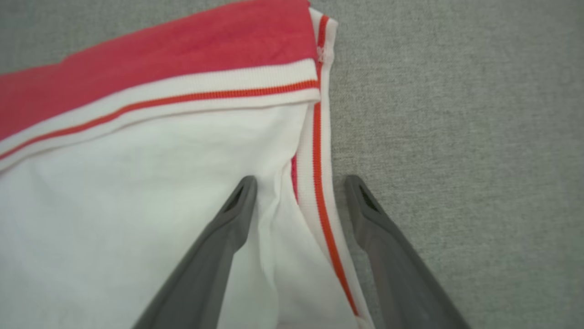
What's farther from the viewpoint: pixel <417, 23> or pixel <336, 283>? Pixel <417, 23>
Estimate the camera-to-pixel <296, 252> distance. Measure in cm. 9.2 cm
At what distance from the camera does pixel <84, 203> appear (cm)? 9.9 cm
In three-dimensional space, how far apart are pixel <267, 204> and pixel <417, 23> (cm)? 11.6 cm
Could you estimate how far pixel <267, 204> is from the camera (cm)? 9.6 cm
